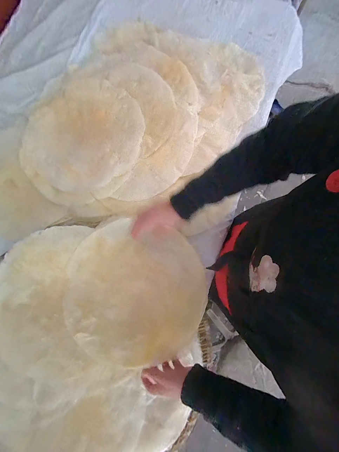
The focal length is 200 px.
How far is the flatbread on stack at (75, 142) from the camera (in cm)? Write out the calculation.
Opposite edges: (23, 135), (144, 135)
True size: about 37.1 cm
Apparent size = 144 - 23 = 121 px
Depth = focal length * true size / apparent size = 200 * 37.1 / 121 = 61.3 cm
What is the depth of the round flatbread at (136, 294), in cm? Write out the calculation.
Opposite edges: (130, 218), (130, 369)
True size: about 40.1 cm
Apparent size = 369 - 218 = 151 px
Depth = focal length * true size / apparent size = 200 * 40.1 / 151 = 53.1 cm
